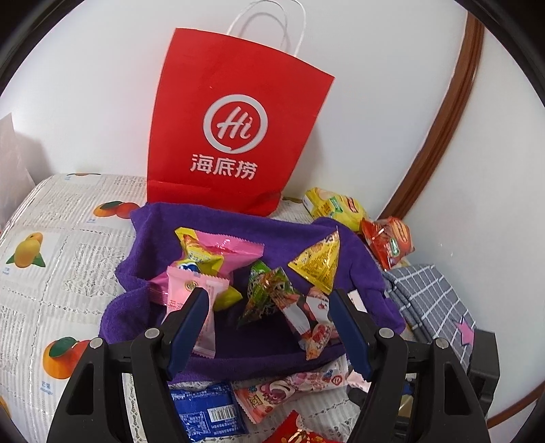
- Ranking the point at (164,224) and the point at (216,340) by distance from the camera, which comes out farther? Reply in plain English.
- Out of the point at (164,224) and the point at (216,340), the one further from the camera is the point at (164,224).
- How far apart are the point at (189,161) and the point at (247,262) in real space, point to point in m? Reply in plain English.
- The distance from the point at (189,161) to the point at (247,262) is 0.163 meters.
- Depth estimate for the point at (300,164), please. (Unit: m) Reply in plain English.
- From where the picture was taken, the point at (300,164) is about 0.444 meters away.
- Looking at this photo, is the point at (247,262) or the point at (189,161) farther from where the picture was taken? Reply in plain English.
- From the camera's viewpoint, the farther of the point at (247,262) and the point at (189,161) is the point at (189,161).
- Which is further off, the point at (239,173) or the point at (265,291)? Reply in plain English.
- Of the pair the point at (239,173) and the point at (265,291), the one farther out is the point at (239,173).
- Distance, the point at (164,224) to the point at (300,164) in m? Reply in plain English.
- The distance from the point at (164,224) to the point at (300,164) is 0.319 meters.
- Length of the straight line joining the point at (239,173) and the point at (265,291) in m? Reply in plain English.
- In the real scene, the point at (239,173) and the point at (265,291) are separated by 0.181 meters, point to point.
